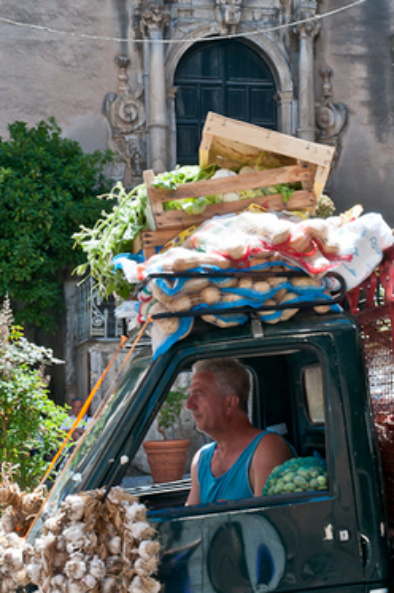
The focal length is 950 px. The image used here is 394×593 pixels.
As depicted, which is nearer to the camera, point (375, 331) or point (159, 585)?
point (159, 585)

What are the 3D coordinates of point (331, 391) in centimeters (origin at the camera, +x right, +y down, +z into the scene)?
(48, 34, 337)

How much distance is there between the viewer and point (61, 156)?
1680 centimetres

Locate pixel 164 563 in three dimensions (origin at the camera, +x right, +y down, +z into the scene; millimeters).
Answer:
(-109, 899, 3191)

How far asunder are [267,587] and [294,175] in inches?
61.0

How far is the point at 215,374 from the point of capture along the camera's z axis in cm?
372

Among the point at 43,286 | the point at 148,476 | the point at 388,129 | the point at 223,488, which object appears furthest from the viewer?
the point at 388,129

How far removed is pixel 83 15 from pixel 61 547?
1670 cm

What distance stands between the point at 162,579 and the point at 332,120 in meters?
17.2

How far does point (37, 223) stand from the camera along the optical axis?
15.8m

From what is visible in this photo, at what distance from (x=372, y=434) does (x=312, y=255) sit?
68cm

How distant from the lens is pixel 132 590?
3.06 m

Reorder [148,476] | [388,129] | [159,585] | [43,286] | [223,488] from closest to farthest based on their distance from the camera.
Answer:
[159,585]
[223,488]
[148,476]
[43,286]
[388,129]

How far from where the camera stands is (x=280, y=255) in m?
3.30

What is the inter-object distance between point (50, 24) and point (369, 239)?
633 inches

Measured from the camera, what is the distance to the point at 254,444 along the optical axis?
3.66 m

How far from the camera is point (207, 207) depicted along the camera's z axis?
3.64 meters

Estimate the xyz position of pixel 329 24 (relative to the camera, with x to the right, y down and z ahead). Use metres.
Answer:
(2.74, -5.60, 19.55)

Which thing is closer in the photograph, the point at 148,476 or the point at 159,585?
the point at 159,585

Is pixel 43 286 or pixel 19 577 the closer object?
pixel 19 577

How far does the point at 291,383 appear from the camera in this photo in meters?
4.11

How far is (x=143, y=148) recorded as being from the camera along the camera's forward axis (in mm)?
18638

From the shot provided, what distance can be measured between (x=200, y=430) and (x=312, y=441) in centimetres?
45
